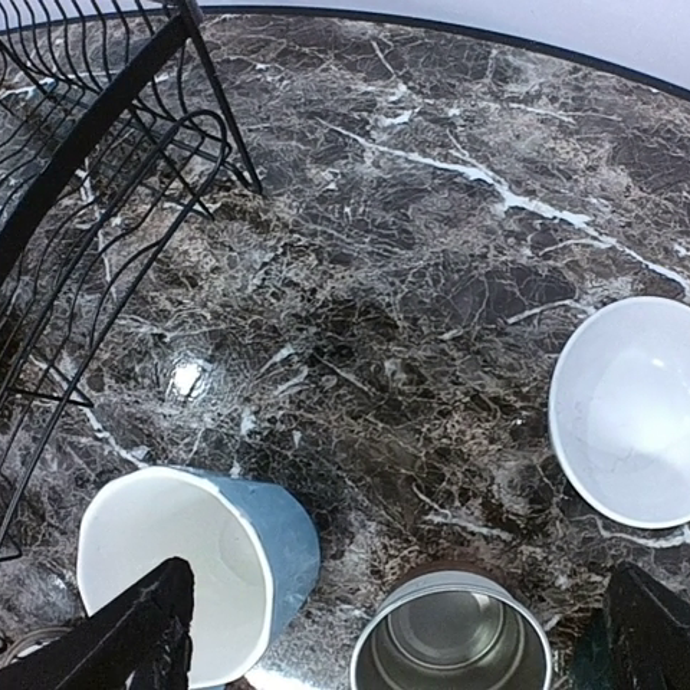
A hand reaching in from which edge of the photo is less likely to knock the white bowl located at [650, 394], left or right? left
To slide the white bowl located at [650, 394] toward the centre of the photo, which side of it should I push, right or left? right
